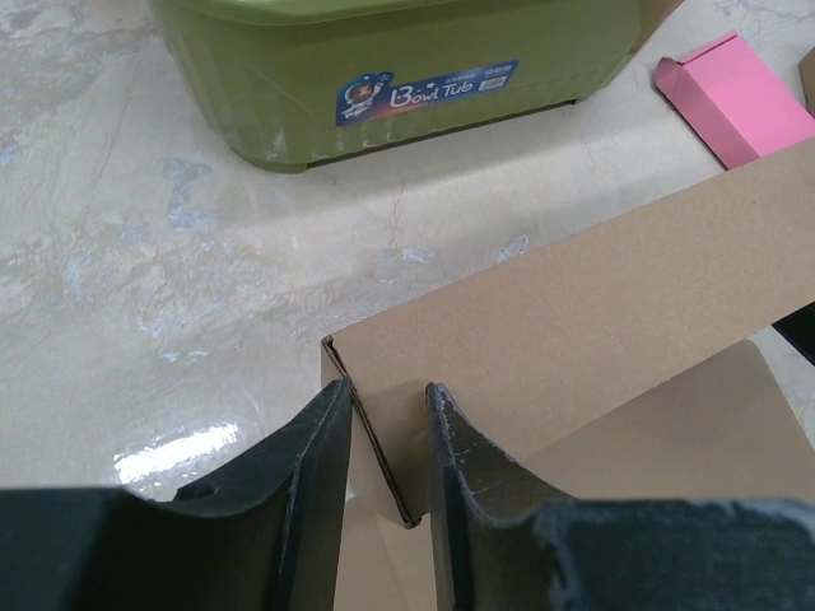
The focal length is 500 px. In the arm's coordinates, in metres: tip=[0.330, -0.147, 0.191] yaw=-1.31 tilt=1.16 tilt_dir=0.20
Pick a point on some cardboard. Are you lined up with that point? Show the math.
Cardboard: at (650, 448)
Going straight down, the gripper lands at: (388, 391)
Error right in the image ≈ 0.204 m
Error up in the image ≈ -0.008 m
Image right, in the arm's axes = (cos(yaw), sin(yaw)) = (cos(-1.31), sin(-1.31)) = (0.258, -0.966)
Image up, in the arm's axes = (-sin(yaw), cos(yaw)) = (0.966, 0.258)
Move = error right · image right + error up · image up = 0.204 · (0.258, -0.966) + (-0.008) · (0.966, 0.258) = (0.045, -0.199) m
Target = tip + move = (0.330, -0.147) + (0.045, -0.199) = (0.375, -0.346) m
Length of the move = √(0.045² + (-0.199)²) = 0.204 m
Lined up (within 0.02 m)? 0.204 ≥ 0.02, so no
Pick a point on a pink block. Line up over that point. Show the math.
Pink block: at (726, 92)
Going straight down, the gripper lands at: (388, 391)
Error right in the image ≈ 0.301 m
Error up in the image ≈ 0.285 m
Image right, in the arm's axes = (cos(yaw), sin(yaw)) = (cos(-1.31), sin(-1.31)) = (0.258, -0.966)
Image up, in the arm's axes = (-sin(yaw), cos(yaw)) = (0.966, 0.258)
Move = error right · image right + error up · image up = 0.301 · (0.258, -0.966) + 0.285 · (0.966, 0.258) = (0.353, -0.217) m
Target = tip + move = (0.330, -0.147) + (0.353, -0.217) = (0.683, -0.364) m
Length of the move = √(0.353² + (-0.217)²) = 0.414 m
Lined up to begin with (within 0.02 m)? 0.414 ≥ 0.02, so no
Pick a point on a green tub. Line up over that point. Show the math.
Green tub: at (301, 82)
Going straight down, the gripper lands at: (388, 391)
Error right in the image ≈ -0.041 m
Error up in the image ≈ 0.167 m
Image right, in the arm's axes = (cos(yaw), sin(yaw)) = (cos(-1.31), sin(-1.31)) = (0.258, -0.966)
Image up, in the arm's axes = (-sin(yaw), cos(yaw)) = (0.966, 0.258)
Move = error right · image right + error up · image up = -0.041 · (0.258, -0.966) + 0.167 · (0.966, 0.258) = (0.151, 0.083) m
Target = tip + move = (0.330, -0.147) + (0.151, 0.083) = (0.481, -0.064) m
Length of the move = √(0.151² + 0.083²) = 0.172 m
Lined up to begin with (within 0.02 m)? 0.172 ≥ 0.02, so no
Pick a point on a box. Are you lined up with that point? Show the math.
Box: at (548, 340)
Going straight down, the gripper lands at: (388, 391)
Error right in the image ≈ 0.051 m
Error up in the image ≈ 0.018 m
Image right, in the arm's axes = (cos(yaw), sin(yaw)) = (cos(-1.31), sin(-1.31)) = (0.258, -0.966)
Image up, in the arm's axes = (-sin(yaw), cos(yaw)) = (0.966, 0.258)
Move = error right · image right + error up · image up = 0.051 · (0.258, -0.966) + 0.018 · (0.966, 0.258) = (0.031, -0.045) m
Target = tip + move = (0.330, -0.147) + (0.031, -0.045) = (0.361, -0.192) m
Length of the move = √(0.031² + (-0.045)²) = 0.055 m
Lined up (within 0.02 m)? 0.055 ≥ 0.02, so no
